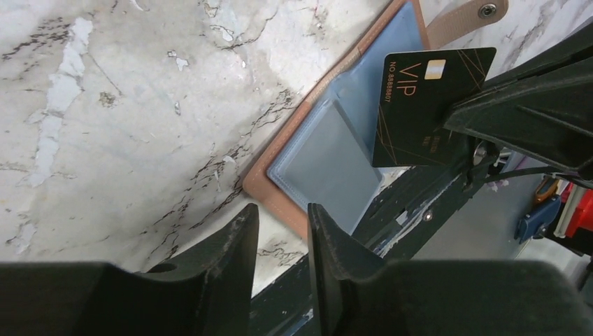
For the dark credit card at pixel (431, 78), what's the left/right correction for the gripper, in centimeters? Right: 7.7 cm.
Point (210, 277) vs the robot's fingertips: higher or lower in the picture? Lower.
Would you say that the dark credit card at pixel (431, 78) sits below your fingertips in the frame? No.
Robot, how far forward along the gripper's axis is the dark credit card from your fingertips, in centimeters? 5.8 cm.
